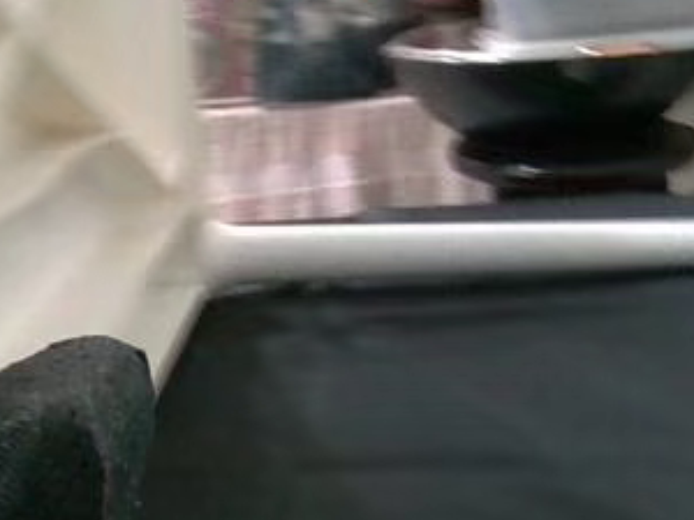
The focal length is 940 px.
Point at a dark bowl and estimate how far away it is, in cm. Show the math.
Location: (473, 88)
Opposite edges: (394, 69), (674, 103)
Size in pixels = sqrt((674 - 394)**2 + (103 - 69)**2) = 282 px
Real size ~ 30.8 cm
Depth = focal length * real size / size in pixels = 940 * 30.8 / 282 = 102.7 cm
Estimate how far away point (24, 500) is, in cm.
7.2
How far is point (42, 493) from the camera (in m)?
0.075
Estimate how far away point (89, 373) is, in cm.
8.8
